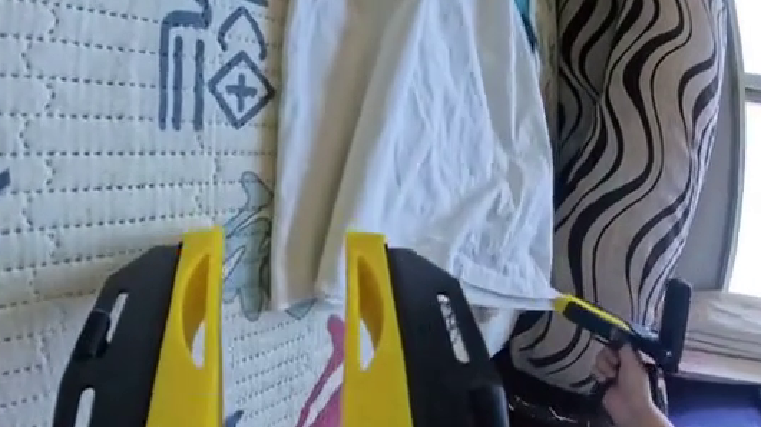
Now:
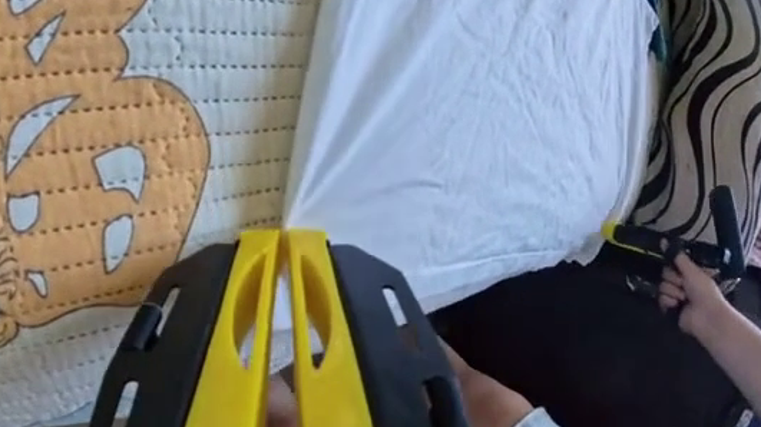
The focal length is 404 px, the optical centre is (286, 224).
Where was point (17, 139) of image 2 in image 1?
out of view
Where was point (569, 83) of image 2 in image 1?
hidden
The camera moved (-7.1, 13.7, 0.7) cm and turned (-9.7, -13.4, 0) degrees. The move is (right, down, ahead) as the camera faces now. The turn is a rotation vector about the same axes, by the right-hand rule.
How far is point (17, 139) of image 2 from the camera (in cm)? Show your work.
In image 1: out of view, so can't triangulate
Depth: about 11.5 cm
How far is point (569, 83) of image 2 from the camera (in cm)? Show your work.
In image 1: hidden, so can't triangulate
Depth: about 28.9 cm
